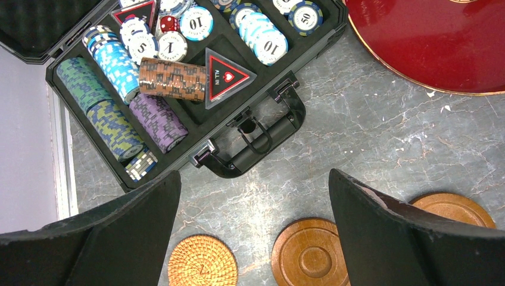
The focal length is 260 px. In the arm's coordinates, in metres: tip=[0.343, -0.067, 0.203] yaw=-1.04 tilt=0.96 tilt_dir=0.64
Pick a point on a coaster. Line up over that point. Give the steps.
Coaster: pixel (202, 263)
Going straight down, the gripper lands at: (277, 167)
Gap right in the image ≈ -0.102 m
Gap up in the image ≈ -0.128 m
Image right, in the arm's axes = (cos(yaw), sin(yaw)) = (cos(-1.04), sin(-1.04)) = (0.506, -0.862)
Image up, in the arm's axes = (-sin(yaw), cos(yaw)) = (0.862, 0.506)
Move = gap right · image right + gap up · image up = -0.102 · (0.506, -0.862) + (-0.128) · (0.862, 0.506) = (-0.162, 0.023) m
Goal = tip + move = (0.343, -0.067) + (-0.162, 0.023) = (0.181, -0.044) m
Length of the move = √((-0.162)² + 0.023²) = 0.164 m
Lined up before moving (within 0.02 m)? 0.164 ≥ 0.02, so no
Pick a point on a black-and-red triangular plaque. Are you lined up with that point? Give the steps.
Black-and-red triangular plaque: pixel (228, 77)
Going straight down, the gripper lands at: (277, 167)
Gap right in the image ≈ -0.051 m
Gap up in the image ≈ 0.105 m
Image right, in the arm's axes = (cos(yaw), sin(yaw)) = (cos(-1.04), sin(-1.04)) = (0.506, -0.862)
Image up, in the arm's axes = (-sin(yaw), cos(yaw)) = (0.862, 0.506)
Move = gap right · image right + gap up · image up = -0.051 · (0.506, -0.862) + 0.105 · (0.862, 0.506) = (0.065, 0.097) m
Goal = tip + move = (0.343, -0.067) + (0.065, 0.097) = (0.408, 0.030) m
Length of the move = √(0.065² + 0.097²) = 0.117 m
Lined up (within 0.02 m)? 0.117 ≥ 0.02, so no
